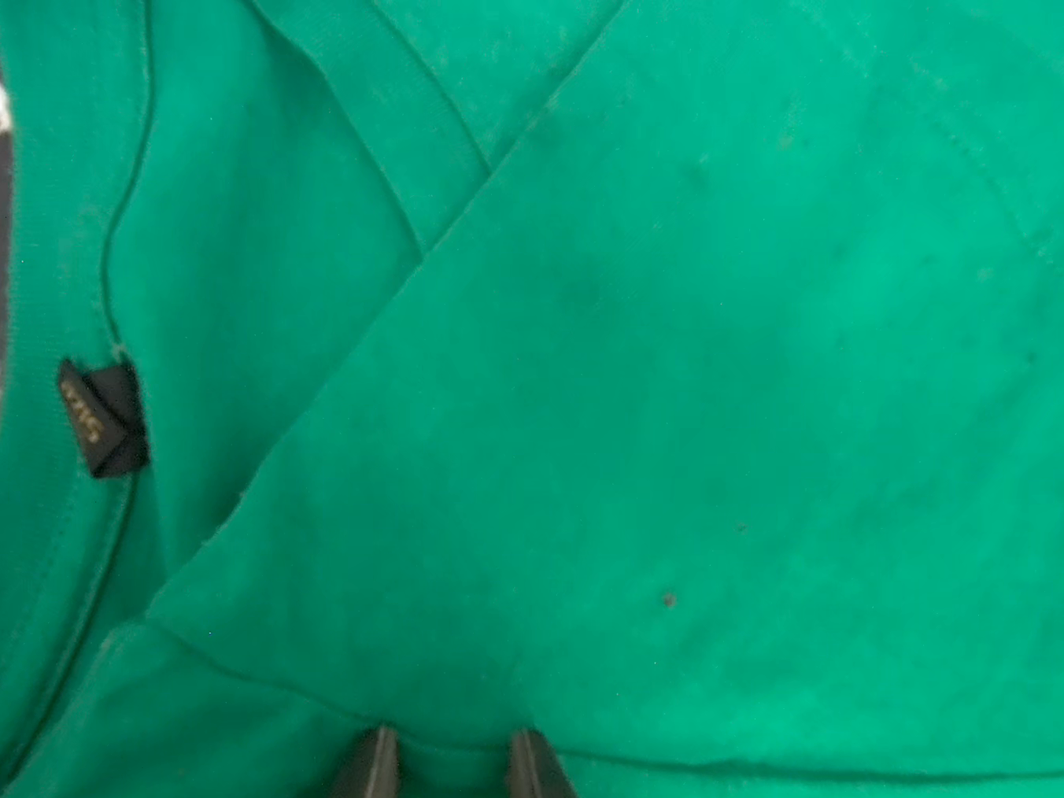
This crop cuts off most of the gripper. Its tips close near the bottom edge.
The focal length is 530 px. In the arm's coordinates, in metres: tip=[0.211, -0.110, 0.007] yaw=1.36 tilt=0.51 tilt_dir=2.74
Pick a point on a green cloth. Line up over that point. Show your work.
Green cloth: at (675, 345)
Spot straight below the gripper: (459, 755)
Error right in the picture ≈ 0.040 m
Error up in the picture ≈ 0.070 m
Picture right, in the arm's axes = (cos(yaw), sin(yaw)) = (cos(1.36), sin(1.36)) = (0.209, 0.978)
Picture up, in the arm's axes = (-sin(yaw), cos(yaw)) = (-0.978, 0.209)
Move = error right × picture right + error up × picture up = 0.040 × (0.209, 0.978) + 0.070 × (-0.978, 0.209) = (-0.060, 0.054) m
Target = tip + move = (0.211, -0.110) + (-0.060, 0.054) = (0.151, -0.056) m
Length of the move = √((-0.060)² + 0.054²) = 0.081 m
Lined up before the move (within 0.02 m)? 0.081 ≥ 0.02, so no
